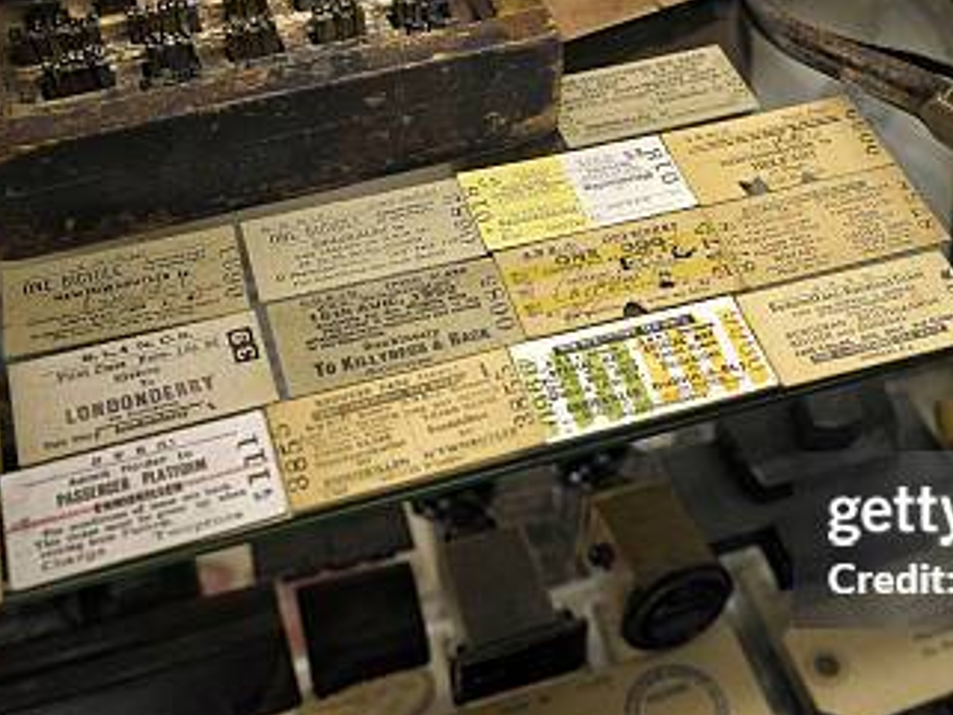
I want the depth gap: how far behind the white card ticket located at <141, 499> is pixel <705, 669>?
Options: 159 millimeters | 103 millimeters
159 millimeters
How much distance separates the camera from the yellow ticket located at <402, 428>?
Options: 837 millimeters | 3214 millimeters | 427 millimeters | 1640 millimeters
427 millimeters
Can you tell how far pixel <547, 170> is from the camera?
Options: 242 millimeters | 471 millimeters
471 millimeters
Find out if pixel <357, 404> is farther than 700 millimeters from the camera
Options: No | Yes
No
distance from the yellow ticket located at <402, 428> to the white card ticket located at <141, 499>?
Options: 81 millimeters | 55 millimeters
55 millimeters
